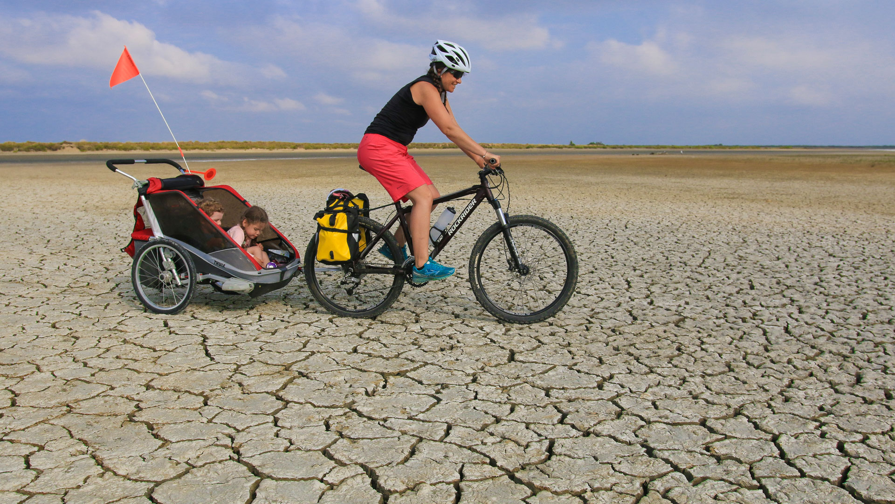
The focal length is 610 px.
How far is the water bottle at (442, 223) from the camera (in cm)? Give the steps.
Edges: (454, 207), (429, 243)
Actual size ≈ 31.9 cm
Apparent size = √((454 − 429)² + (243 − 207)²) = 44 px
Distance = focal length × actual size ÷ apparent size = 610 × 31.9 ÷ 44 = 442.2 cm
